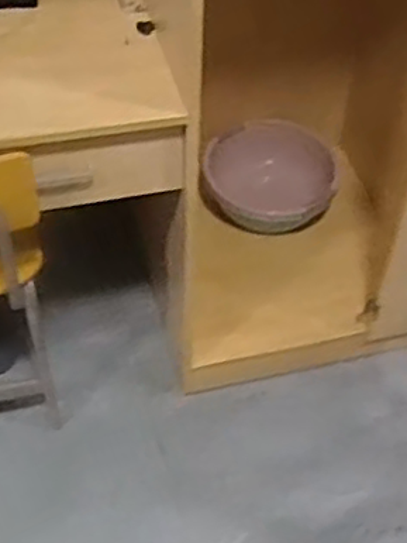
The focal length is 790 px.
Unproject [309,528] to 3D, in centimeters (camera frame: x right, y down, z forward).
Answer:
(19.3, 46.3, 145.1)

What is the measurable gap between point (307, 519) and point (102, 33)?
0.925 meters

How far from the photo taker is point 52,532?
1.434 meters

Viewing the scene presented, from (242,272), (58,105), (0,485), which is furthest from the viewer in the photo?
(242,272)

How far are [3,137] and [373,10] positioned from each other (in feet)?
3.128

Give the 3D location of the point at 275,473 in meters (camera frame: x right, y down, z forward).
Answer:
(0.136, 0.375, 1.493)

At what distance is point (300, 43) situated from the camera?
1.902 m

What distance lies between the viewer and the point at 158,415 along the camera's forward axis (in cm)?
149.7

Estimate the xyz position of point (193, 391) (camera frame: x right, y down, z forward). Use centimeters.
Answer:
(-1.8, 22.9, 153.7)

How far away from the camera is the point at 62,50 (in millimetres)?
1179

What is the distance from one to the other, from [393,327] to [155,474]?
53.6 cm

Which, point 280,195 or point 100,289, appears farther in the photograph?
point 280,195

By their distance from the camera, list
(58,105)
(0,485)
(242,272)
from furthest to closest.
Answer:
(242,272), (0,485), (58,105)

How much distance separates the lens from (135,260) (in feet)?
4.975

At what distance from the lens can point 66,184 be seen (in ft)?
3.765

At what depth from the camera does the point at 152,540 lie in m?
1.416

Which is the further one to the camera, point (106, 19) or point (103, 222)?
point (103, 222)

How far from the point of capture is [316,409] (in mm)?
1577

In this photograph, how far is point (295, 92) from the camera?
6.561ft

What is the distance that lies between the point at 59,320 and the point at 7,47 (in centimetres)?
50.6

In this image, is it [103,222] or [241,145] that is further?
[241,145]

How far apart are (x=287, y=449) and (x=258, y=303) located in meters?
0.296

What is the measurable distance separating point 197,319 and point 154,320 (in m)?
0.090
